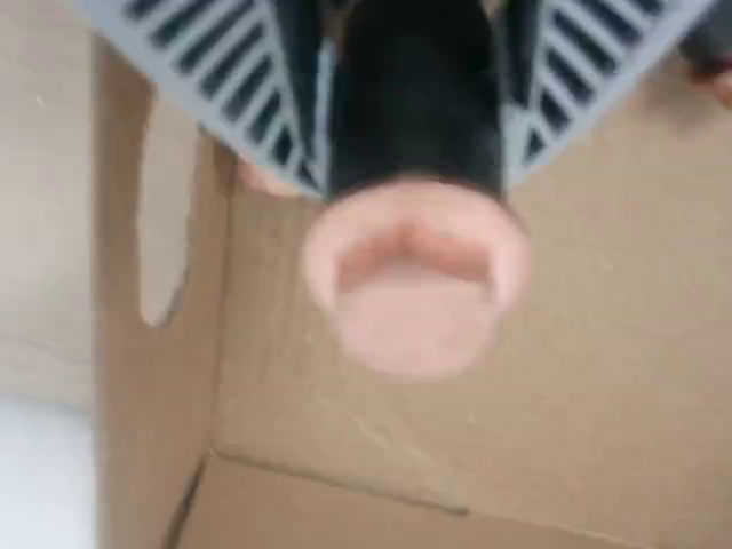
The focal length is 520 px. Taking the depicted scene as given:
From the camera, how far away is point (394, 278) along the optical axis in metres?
0.088

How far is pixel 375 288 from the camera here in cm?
8.9

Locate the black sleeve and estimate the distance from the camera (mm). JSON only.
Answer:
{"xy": [414, 114], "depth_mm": 101}

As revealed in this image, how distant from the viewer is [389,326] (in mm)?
93

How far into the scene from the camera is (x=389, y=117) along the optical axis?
0.334ft

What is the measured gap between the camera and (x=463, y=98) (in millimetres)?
105

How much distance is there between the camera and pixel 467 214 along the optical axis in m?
0.091

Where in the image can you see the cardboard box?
[595,366]

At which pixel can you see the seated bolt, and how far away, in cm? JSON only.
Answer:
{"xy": [412, 276], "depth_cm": 8.7}
